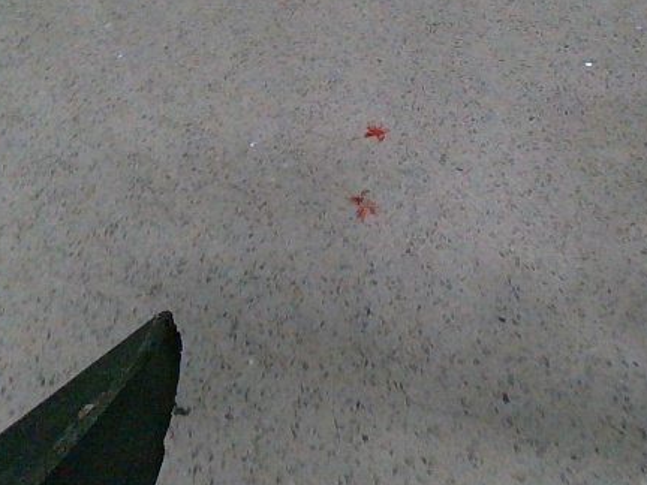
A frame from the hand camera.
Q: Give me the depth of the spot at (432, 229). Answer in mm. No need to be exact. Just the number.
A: 282
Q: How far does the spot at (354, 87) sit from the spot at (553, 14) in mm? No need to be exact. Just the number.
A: 133
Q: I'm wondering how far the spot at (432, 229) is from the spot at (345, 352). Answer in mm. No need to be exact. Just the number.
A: 72
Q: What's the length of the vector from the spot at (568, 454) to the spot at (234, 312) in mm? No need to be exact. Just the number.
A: 150
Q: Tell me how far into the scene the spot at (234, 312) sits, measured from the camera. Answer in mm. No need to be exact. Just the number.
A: 275
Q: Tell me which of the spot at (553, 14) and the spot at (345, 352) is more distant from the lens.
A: spot at (553, 14)
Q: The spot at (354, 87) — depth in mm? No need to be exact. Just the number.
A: 339
